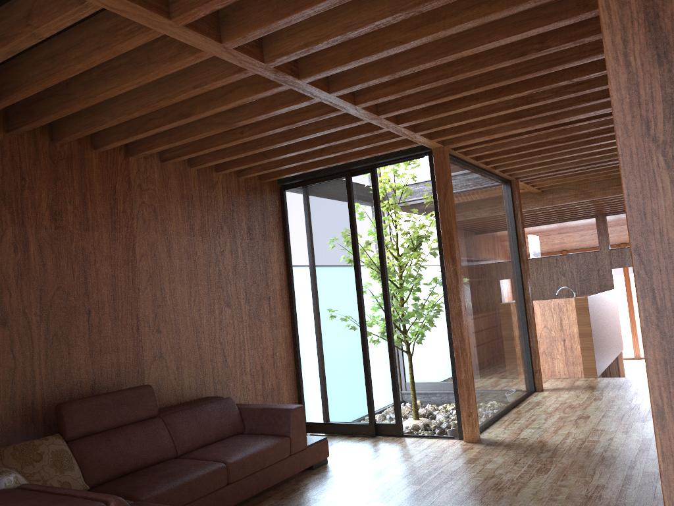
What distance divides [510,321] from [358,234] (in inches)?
75.3

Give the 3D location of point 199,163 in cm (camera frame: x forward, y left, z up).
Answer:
(446, 112, 71)

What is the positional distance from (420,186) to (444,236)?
2495 millimetres

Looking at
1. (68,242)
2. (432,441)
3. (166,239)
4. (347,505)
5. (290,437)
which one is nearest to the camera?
(347,505)

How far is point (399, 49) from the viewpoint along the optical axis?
268 centimetres

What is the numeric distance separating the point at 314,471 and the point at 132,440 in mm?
1303

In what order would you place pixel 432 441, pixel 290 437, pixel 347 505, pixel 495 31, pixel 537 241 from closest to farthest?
pixel 495 31 < pixel 347 505 < pixel 290 437 < pixel 432 441 < pixel 537 241

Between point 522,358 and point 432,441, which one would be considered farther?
point 522,358

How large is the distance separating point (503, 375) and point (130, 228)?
3542 mm

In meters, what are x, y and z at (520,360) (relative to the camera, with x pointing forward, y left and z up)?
(6.00, -1.79, -1.07)

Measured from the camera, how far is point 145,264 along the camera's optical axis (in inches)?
159

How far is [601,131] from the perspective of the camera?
473 centimetres

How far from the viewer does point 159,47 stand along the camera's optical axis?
8.75 ft

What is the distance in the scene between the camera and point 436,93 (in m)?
3.46

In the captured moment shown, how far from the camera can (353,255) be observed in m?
5.03

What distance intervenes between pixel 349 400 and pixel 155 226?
7.22 feet

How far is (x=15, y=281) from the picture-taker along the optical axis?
10.7 feet

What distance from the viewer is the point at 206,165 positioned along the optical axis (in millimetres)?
4476

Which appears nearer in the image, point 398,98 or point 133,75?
point 133,75

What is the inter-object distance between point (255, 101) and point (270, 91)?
0.42 m

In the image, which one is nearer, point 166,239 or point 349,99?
point 349,99

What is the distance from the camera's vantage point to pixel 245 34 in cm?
240

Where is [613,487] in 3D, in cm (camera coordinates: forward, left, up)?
(322, -147, -128)
